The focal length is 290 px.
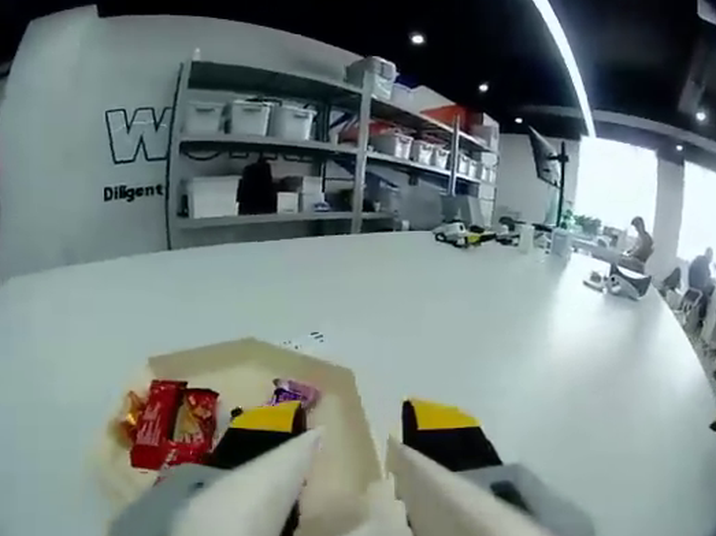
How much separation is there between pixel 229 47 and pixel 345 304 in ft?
8.516

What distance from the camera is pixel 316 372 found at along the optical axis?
0.754 ft

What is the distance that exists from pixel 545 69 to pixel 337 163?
3112 millimetres

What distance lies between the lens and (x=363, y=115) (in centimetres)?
213.1

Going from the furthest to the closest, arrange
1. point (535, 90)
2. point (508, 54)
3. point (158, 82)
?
point (535, 90), point (508, 54), point (158, 82)

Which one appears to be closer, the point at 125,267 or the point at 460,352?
the point at 460,352

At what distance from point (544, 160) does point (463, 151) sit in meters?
2.853

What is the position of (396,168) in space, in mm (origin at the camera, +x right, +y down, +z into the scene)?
(477, -1228, 3416)

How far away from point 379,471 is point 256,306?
12.64 inches

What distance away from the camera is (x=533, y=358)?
12.07 inches

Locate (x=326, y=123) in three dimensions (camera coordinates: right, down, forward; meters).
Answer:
(-0.304, -1.429, 2.598)

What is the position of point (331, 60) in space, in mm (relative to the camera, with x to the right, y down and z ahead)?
(-260, -2192, 2473)

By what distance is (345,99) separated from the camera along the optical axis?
7.702 feet

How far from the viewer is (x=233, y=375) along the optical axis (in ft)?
0.765

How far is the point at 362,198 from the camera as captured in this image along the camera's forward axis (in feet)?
7.659

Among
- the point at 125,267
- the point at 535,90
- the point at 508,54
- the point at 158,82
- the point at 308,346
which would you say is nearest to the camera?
the point at 308,346

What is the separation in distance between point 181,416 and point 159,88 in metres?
2.483

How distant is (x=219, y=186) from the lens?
70.39 inches

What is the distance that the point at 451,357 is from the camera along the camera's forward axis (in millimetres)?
312

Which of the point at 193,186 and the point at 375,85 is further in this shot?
the point at 375,85

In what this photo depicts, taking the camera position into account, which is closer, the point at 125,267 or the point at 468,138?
the point at 125,267

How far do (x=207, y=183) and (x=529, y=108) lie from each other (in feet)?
17.347

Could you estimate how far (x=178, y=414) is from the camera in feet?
0.536
